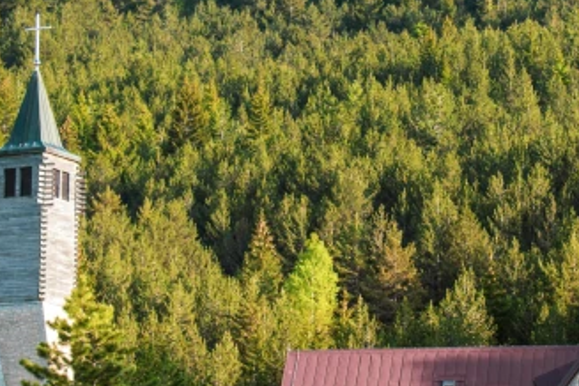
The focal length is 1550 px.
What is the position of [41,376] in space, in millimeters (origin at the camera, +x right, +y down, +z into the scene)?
(-5324, 3946, 33824)

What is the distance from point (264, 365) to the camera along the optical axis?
247ft

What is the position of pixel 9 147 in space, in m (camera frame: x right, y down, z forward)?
(-10.15, -1.64, 57.10)

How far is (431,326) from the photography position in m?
79.5

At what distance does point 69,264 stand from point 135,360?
17.6 meters

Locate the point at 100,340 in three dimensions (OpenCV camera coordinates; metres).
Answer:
(-4.09, 3.20, 33.93)

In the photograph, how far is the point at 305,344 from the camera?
7855 centimetres

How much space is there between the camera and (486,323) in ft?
259

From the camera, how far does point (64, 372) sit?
35.7 metres

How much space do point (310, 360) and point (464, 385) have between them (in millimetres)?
6786

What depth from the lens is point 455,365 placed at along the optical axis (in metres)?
63.1

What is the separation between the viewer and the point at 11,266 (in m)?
55.8

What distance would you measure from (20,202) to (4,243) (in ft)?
5.14

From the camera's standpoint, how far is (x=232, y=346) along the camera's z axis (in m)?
76.3

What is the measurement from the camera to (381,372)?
63.3 m

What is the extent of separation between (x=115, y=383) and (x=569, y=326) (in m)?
47.4
